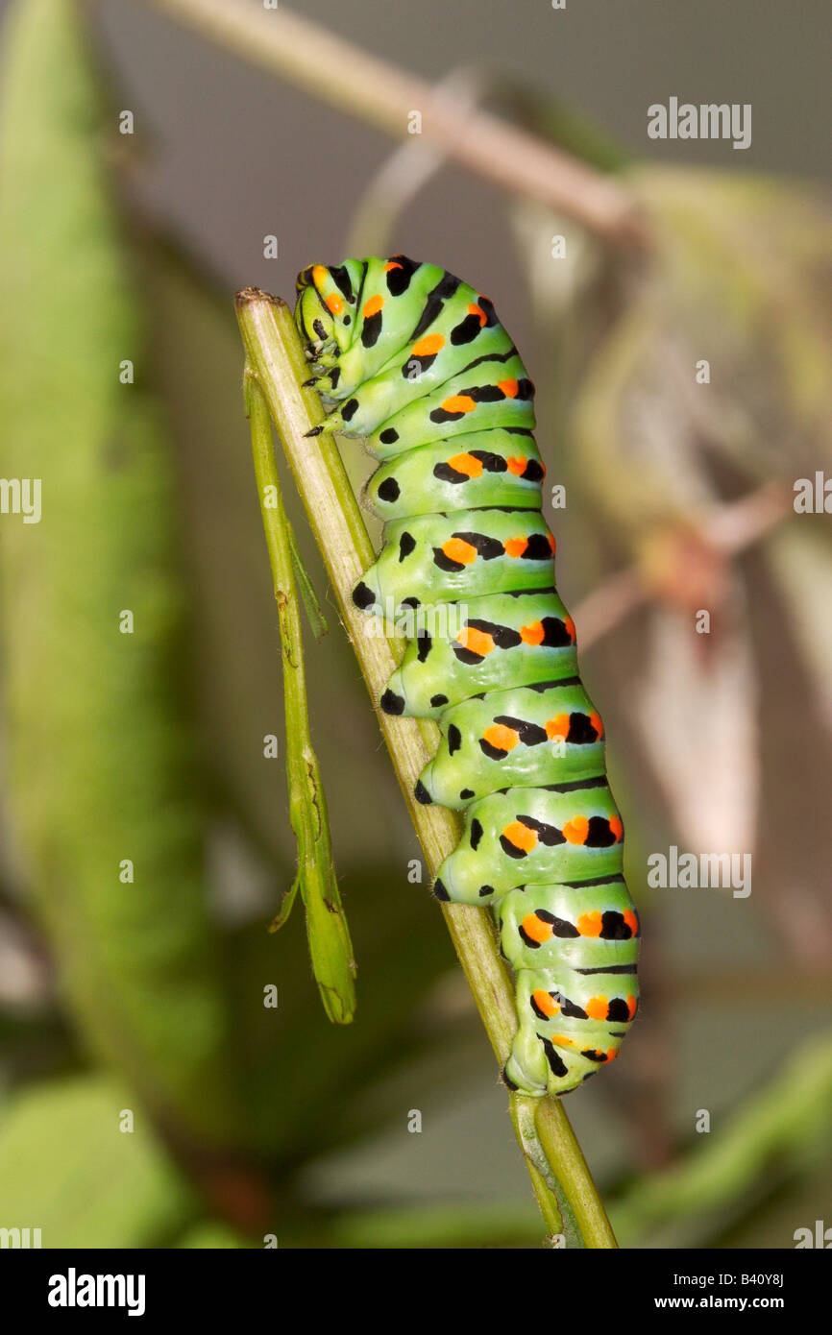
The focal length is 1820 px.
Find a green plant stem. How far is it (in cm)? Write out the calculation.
Pixel: (410, 742)
Opposite edges: (250, 288), (584, 1243)
Size in the image = sqrt((584 - 250)**2 + (1243 - 288)**2) = 1012 px
True size ~ 4.8 cm
Depth = focal length * true size / size in the image = 1820 * 4.8 / 1012 = 8.6 cm
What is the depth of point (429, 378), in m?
0.10
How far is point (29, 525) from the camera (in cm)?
11.4
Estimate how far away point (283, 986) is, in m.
0.13
